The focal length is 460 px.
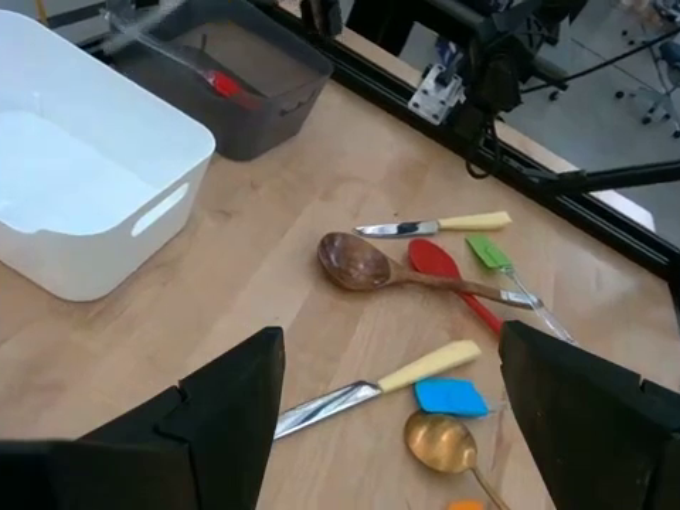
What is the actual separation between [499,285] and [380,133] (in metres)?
0.24

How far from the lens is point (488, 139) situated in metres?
0.62

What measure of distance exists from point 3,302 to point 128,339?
0.08 m

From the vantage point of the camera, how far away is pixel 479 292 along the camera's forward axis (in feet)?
1.43

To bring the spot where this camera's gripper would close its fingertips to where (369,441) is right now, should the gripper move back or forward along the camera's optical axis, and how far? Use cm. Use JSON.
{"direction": "forward", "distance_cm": 21.0}

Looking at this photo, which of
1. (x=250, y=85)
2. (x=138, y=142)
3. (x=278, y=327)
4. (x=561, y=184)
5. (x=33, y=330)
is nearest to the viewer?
(x=278, y=327)

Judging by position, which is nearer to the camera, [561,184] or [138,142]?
[138,142]

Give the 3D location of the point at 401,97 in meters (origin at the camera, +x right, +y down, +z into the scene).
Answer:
(0.087, -0.222, 0.645)

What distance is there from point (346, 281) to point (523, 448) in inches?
7.75

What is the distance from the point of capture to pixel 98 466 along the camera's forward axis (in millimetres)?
42

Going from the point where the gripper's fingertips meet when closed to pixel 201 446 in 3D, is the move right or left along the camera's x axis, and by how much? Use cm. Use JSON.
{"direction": "left", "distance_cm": 3.0}

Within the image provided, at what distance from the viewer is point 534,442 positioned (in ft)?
0.29

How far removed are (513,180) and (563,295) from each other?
0.18 meters

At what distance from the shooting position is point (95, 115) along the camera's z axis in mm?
366

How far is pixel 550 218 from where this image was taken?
615 mm

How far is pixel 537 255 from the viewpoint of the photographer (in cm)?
54.6

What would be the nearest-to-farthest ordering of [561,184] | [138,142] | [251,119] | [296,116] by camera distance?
[138,142] → [251,119] → [296,116] → [561,184]

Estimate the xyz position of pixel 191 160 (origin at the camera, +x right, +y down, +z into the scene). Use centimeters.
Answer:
(-11.3, -7.2, 35.3)

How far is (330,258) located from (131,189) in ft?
0.57

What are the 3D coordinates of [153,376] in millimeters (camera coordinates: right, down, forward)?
(-119, 78, 294)

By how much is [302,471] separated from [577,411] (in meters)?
0.25

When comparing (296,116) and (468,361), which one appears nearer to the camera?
(468,361)

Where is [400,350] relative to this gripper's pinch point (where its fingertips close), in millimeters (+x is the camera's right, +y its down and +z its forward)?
(39, 59, 272)

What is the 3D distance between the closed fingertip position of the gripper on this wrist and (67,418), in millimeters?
237

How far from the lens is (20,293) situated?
0.968 ft

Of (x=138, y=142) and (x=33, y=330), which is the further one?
(x=138, y=142)

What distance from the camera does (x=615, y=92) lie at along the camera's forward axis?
13.654 ft
